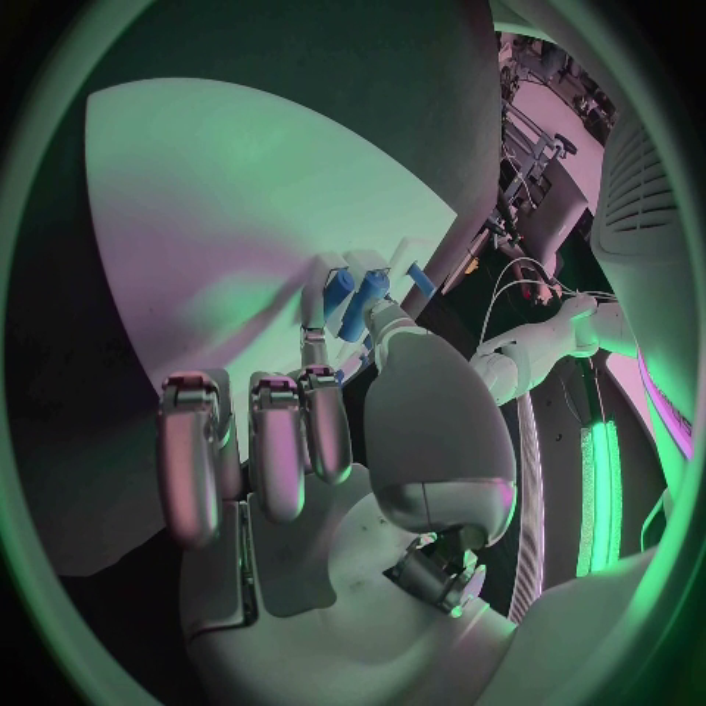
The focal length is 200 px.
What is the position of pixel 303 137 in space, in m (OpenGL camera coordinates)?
(-0.019, 0.072, -0.063)

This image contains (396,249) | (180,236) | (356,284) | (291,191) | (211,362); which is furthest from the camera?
(396,249)

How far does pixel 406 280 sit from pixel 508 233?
2.283 ft

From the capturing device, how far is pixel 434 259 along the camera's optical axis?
0.35 meters

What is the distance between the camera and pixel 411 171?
12.4cm

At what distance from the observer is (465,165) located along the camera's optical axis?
0.18m

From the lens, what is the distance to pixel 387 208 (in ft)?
0.45

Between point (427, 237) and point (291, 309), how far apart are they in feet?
0.67

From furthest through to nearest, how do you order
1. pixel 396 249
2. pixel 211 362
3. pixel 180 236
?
pixel 396 249
pixel 211 362
pixel 180 236

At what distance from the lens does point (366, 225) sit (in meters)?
0.14

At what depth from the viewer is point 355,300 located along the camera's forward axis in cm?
15.6

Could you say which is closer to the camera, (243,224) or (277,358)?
(243,224)

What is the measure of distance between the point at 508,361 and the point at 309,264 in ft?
1.31

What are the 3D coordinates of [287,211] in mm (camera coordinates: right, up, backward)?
(-29, 55, -84)

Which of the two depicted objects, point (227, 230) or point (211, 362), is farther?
point (211, 362)

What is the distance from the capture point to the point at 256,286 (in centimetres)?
10.2

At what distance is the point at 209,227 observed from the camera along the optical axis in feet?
0.20

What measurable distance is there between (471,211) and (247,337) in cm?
44.6

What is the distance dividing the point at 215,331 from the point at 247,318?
0.02 metres

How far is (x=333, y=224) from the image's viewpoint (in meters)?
0.11

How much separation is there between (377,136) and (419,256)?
0.642 feet

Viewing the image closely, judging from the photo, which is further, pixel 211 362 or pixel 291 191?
pixel 211 362

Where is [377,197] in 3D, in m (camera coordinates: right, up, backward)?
(0.020, 0.087, -0.122)
